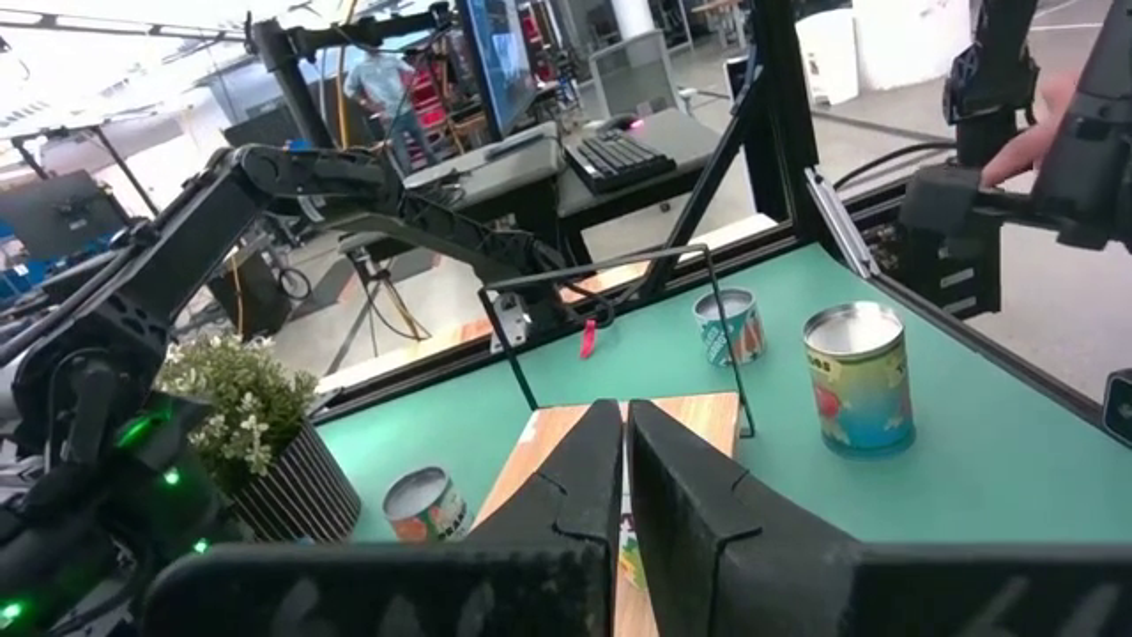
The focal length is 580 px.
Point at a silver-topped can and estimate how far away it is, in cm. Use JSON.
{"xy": [740, 321], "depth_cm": 56.0}
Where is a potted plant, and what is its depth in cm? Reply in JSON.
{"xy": [273, 468], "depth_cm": 49.7}
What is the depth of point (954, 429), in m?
0.418
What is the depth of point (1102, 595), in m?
0.036
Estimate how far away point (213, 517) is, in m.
0.364
